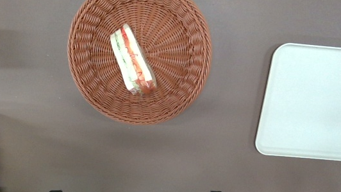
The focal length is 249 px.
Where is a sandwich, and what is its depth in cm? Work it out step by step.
Location: (132, 61)
Edges: (119, 67), (143, 55)
Size in the image = sqrt((143 - 119)^2 + (67 - 55)^2) = 27 px
Actual size ≈ 5.0 cm
Distance = focal length * actual size / size in the image = 249 * 5.0 / 27 = 46.1 cm
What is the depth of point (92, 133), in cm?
61.4
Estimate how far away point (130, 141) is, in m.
0.62
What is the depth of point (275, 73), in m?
0.56
